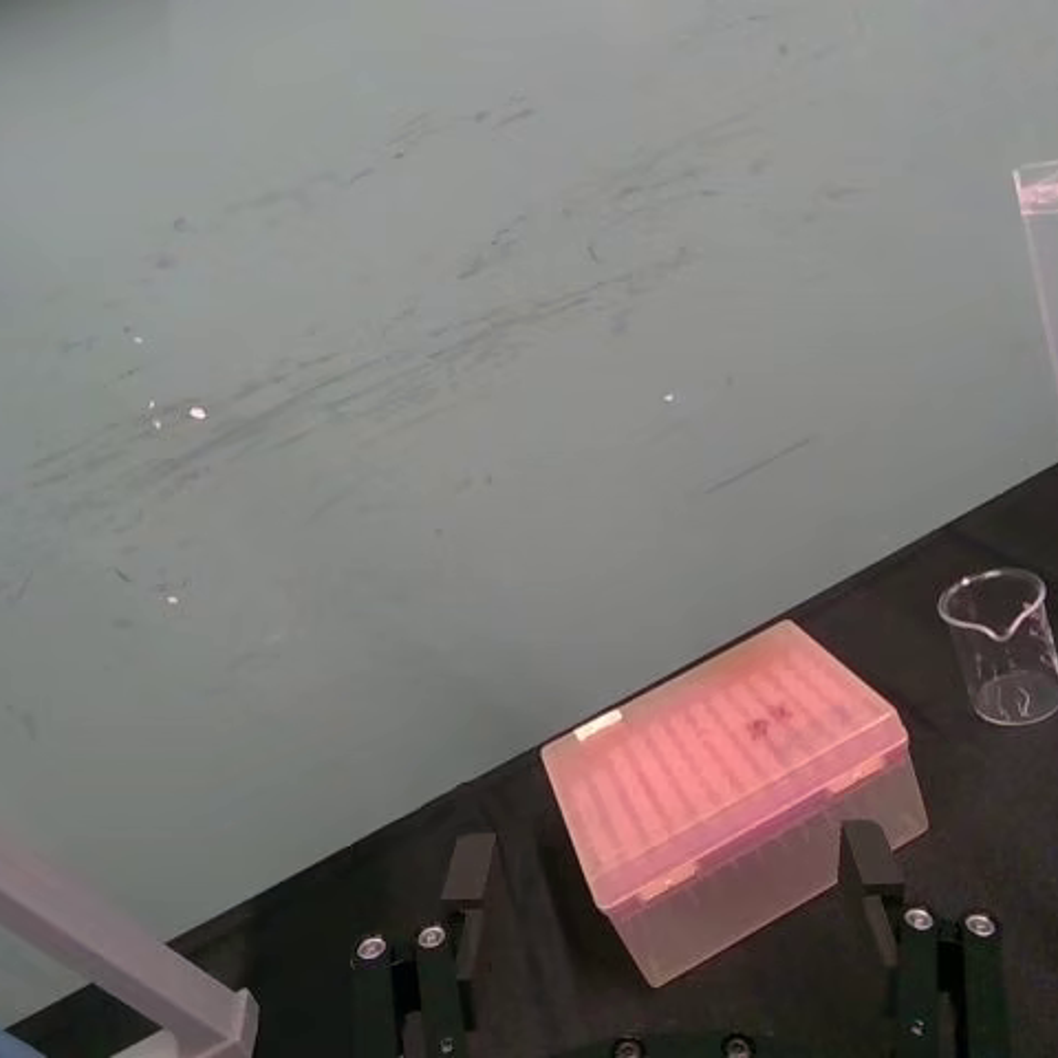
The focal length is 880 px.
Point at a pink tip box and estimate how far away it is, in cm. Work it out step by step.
Position in the image: (730, 781)
Opposite edges: (585, 875), (894, 709)
Span in the image = √((894 - 585)² + (875 - 709)²) = 351 px
True span ≈ 11.5 cm
Distance = focal length × true span / span in the image = 880 × 11.5 / 351 = 28.8 cm
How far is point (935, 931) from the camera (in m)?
0.141
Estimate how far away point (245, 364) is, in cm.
57.1
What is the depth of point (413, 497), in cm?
63.0
